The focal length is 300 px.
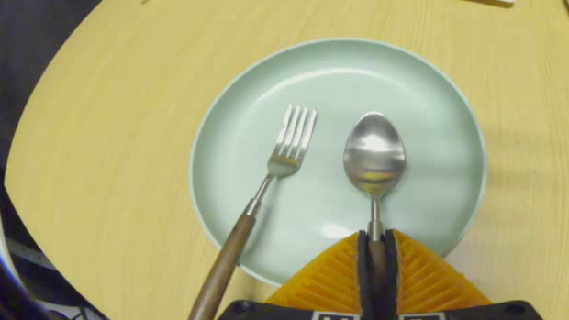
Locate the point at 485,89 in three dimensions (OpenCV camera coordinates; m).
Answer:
(0.165, -0.064, 0.198)

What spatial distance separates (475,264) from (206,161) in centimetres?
20.9

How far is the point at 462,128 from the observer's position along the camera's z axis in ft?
0.575

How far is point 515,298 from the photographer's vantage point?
0.134 metres

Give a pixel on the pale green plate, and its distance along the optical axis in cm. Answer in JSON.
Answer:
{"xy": [430, 101], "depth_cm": 19.6}

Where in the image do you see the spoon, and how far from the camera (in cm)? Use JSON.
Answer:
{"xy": [374, 156], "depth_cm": 17.9}

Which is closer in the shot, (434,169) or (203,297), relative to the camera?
(203,297)

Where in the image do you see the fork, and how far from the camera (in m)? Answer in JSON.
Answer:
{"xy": [285, 165], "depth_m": 0.215}

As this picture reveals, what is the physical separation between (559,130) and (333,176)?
19.2cm

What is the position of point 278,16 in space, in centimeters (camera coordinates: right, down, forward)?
(-1.7, -18.1, 30.1)

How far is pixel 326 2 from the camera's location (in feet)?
0.963

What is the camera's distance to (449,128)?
18.4 centimetres

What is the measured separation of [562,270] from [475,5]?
32.7cm

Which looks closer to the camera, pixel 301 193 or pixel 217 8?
pixel 301 193

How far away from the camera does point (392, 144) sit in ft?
0.589

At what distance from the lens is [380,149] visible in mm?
179

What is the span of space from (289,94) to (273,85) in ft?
0.058

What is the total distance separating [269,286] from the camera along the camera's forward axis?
194 mm

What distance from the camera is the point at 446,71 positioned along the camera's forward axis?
215mm

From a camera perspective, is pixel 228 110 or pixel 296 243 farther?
pixel 228 110
